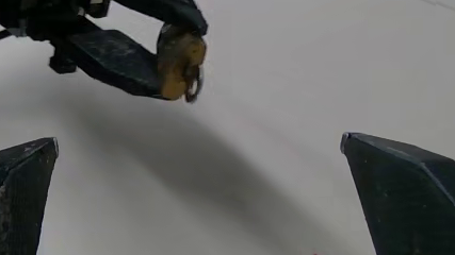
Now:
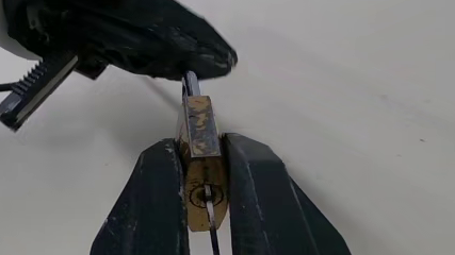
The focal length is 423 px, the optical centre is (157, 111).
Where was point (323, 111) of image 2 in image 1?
[272, 94]
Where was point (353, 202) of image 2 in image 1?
[296, 172]
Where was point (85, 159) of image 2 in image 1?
[42, 129]
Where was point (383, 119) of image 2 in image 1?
[324, 103]
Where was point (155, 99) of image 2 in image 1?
hidden
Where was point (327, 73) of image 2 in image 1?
[277, 62]
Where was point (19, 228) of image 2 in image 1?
out of view
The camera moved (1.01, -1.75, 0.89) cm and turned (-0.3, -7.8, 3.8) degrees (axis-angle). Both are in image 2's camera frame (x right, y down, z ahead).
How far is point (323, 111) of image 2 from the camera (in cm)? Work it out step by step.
Match in image 1: (272, 94)
Lens distortion: small
Corrected for the turn = (272, 94) rotated by (0.3, 7.8, -3.8) degrees = (335, 81)
Shift in y = 81 − 111 = -30 px
Pixels from centre = 81 − 111 = -30 px
Depth = (focal length × move down − pixels from centre × move ahead) / shift = (423 × (-1.75) − (-30) × 0.89) / (-30) = (-740.25 − (-26.7)) / (-30) = -713.55 / (-30) = 23.8 cm
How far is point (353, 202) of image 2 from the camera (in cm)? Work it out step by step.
Match in image 1: (296, 172)
Lens distortion: small
Corrected for the turn = (296, 172) rotated by (0.3, 7.8, -3.8) degrees = (367, 161)
Shift in y = 161 − 202 = -41 px
Pixels from centre = 161 − 111 = 50 px
Depth = (focal length × move down − pixels from centre × move ahead) / shift = (423 × (-1.75) − 50 × 0.89) / (-41) = (-740.25 − 44.5) / (-41) = -784.75 / (-41) = 19.1 cm
